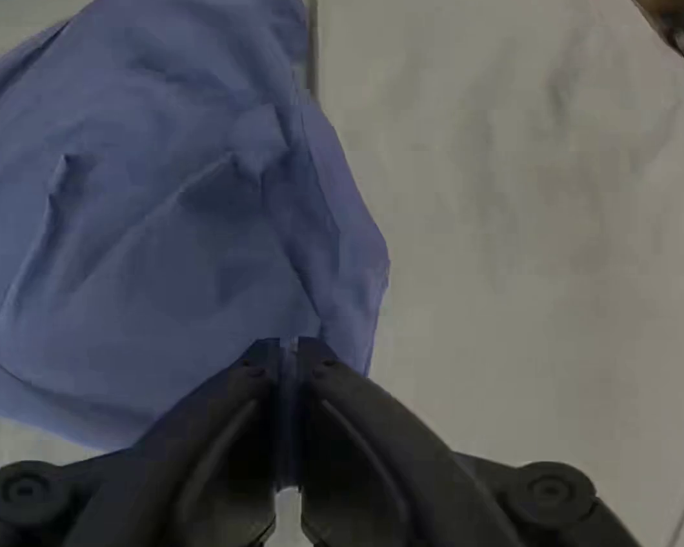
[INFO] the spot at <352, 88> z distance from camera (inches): 8
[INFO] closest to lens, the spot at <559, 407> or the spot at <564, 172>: spot at <559, 407>
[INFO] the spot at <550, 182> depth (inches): 8
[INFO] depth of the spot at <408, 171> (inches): 8
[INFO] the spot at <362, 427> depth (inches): 3
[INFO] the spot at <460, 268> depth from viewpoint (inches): 7
